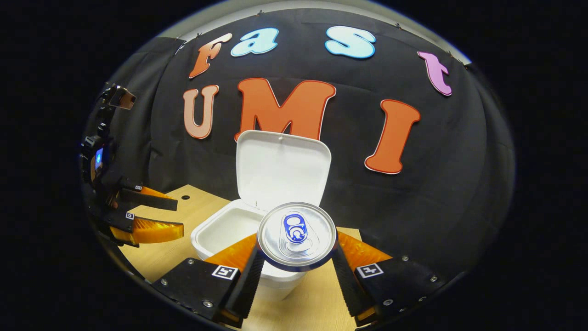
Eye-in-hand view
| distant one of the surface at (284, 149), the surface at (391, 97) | the surface at (391, 97) |
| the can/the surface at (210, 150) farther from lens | the surface at (210, 150) |
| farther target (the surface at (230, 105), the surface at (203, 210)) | the surface at (203, 210) |
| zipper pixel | not found |
